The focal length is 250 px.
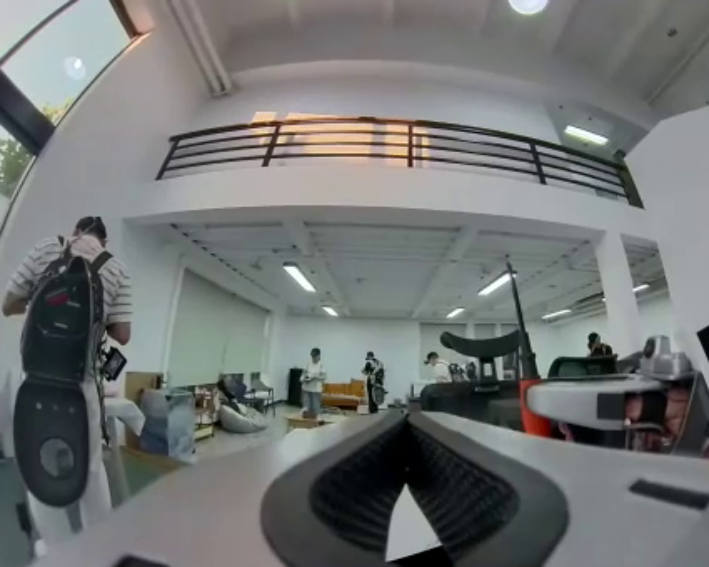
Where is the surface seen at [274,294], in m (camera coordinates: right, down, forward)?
(-2.084, 0.274, 6.545)

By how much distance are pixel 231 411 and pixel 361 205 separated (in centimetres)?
443.4

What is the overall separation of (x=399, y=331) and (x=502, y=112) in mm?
5566

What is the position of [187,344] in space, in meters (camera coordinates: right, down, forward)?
(-2.760, 0.960, 3.822)

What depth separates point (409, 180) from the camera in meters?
2.189

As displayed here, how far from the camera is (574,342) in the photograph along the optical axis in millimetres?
4877

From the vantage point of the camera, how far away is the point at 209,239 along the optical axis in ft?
11.815

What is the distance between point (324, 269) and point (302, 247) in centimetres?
107.0

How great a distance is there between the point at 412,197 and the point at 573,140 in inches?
196.32

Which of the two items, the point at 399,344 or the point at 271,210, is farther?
the point at 399,344

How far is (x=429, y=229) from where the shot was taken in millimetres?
2857

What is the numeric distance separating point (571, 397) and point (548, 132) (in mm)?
4334

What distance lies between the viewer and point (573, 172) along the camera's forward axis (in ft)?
7.407

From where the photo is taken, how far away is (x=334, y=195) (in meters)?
2.225

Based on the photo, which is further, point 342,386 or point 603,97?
point 342,386

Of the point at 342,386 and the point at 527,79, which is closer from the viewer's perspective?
the point at 527,79

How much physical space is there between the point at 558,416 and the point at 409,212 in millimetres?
2255

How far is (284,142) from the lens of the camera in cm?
276.0

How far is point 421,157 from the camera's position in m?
2.465

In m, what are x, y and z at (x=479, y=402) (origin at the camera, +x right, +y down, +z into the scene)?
(0.476, 0.474, 0.839)

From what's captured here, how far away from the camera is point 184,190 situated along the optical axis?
97.45 inches
